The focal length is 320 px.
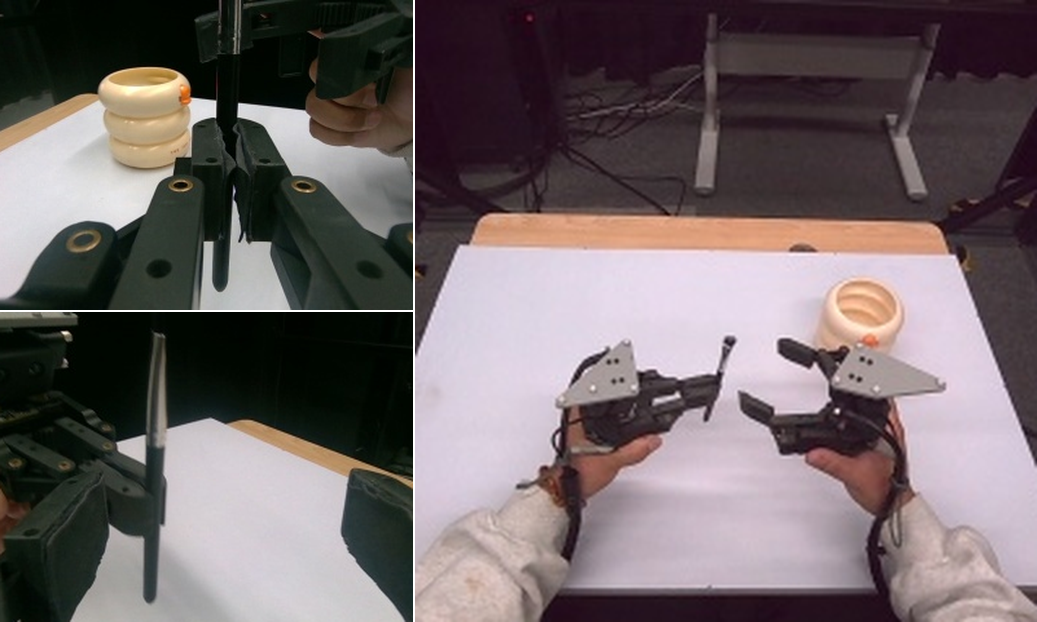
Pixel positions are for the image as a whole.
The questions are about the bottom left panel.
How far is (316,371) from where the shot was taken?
1.39 m

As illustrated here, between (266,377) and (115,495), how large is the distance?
1454mm

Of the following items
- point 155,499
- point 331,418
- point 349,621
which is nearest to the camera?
point 155,499

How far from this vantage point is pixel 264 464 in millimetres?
480

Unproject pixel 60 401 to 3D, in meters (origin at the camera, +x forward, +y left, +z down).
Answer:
(0.191, 0.089, -0.040)

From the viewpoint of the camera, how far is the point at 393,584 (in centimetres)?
7.6

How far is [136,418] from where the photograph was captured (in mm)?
1302

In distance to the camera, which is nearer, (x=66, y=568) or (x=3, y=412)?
(x=66, y=568)

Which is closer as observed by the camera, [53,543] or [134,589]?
[53,543]

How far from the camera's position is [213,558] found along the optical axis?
12.06 inches

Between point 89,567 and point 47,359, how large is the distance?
13.7 cm

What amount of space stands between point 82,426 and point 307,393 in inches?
54.65

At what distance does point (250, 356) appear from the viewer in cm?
152.1

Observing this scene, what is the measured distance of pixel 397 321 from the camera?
1.39 meters

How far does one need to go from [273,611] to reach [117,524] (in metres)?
0.17

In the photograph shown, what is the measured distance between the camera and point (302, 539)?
13.04 inches

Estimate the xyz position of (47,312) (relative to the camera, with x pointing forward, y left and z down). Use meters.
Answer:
(0.160, 0.082, -0.079)
